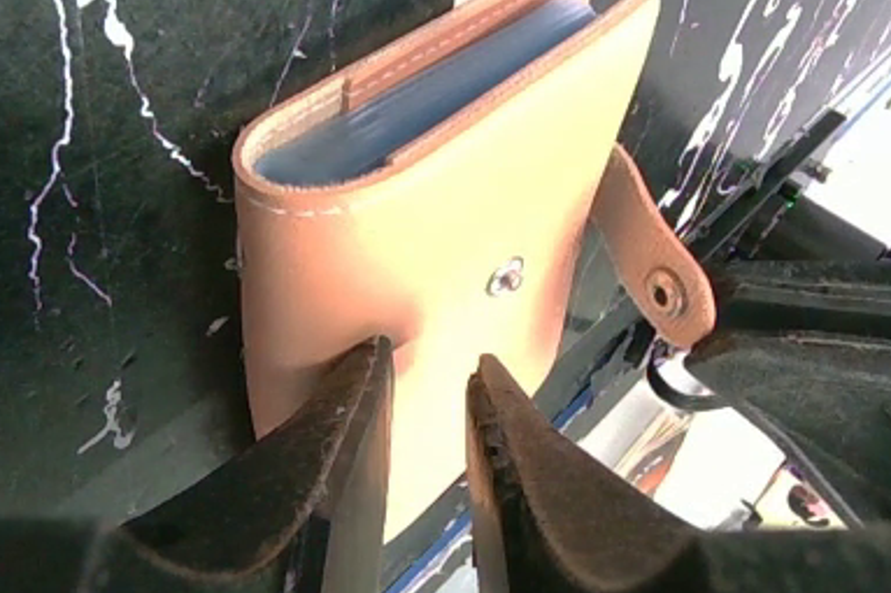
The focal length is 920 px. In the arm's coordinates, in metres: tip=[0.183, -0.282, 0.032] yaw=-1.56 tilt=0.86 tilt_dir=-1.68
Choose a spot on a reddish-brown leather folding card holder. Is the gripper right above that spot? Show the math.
Reddish-brown leather folding card holder: pixel (429, 184)
Where the gripper would land: (408, 351)
Error right in the image ≈ 0.003 m
Error up in the image ≈ 0.042 m
Image right, in the arm's axes = (cos(yaw), sin(yaw)) = (cos(-1.56), sin(-1.56)) = (0.011, -1.000)
Image up, in the arm's axes = (-sin(yaw), cos(yaw)) = (1.000, 0.011)
Move = error right × image right + error up × image up = 0.003 × (0.011, -1.000) + 0.042 × (1.000, 0.011) = (0.042, -0.003) m
Target = tip + move = (0.183, -0.282) + (0.042, -0.003) = (0.225, -0.285) m
Length of the move = √(0.042² + (-0.003)²) = 0.042 m
Lined up (within 0.02 m)? 0.042 ≥ 0.02, so no
